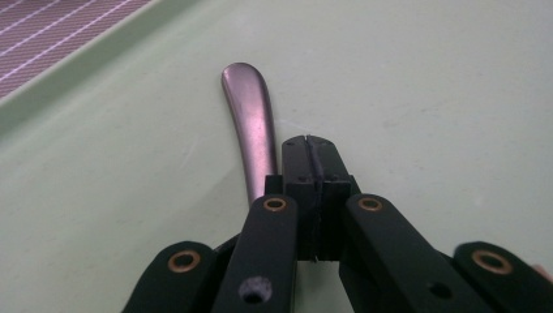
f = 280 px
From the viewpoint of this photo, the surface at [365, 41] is 142 mm away.
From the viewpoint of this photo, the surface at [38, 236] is 101 mm away.
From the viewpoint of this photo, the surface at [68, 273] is 97 mm away.
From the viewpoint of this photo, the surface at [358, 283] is 68 mm away.
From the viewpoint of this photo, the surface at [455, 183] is 115 mm away.
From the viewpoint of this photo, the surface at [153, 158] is 114 mm away.
